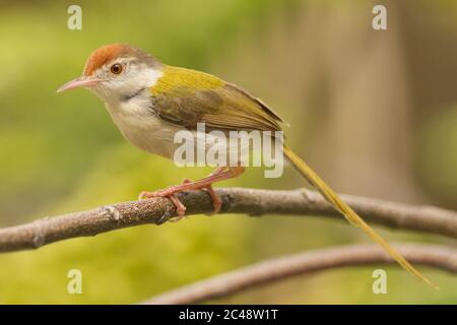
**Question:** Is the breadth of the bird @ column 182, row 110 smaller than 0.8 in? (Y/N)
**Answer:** N

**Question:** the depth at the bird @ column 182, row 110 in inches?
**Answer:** 13.1 in

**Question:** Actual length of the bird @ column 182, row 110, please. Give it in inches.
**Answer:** 4.6 in

